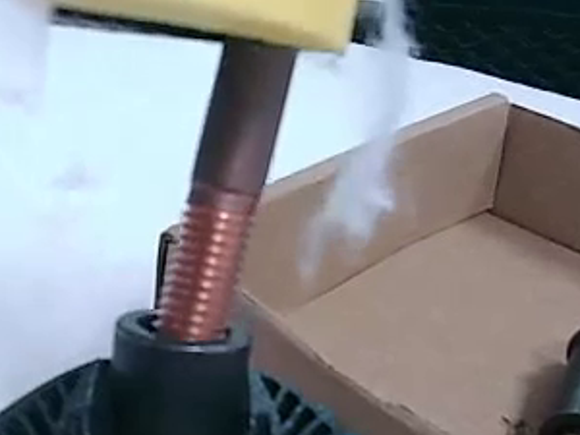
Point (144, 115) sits 36.1 cm from the camera.
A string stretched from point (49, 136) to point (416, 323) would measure 16.2 cm.
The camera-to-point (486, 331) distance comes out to 26.7 cm.
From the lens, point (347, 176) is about 26.1 cm away.
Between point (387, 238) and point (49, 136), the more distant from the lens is point (49, 136).
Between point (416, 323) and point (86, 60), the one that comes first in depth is point (416, 323).
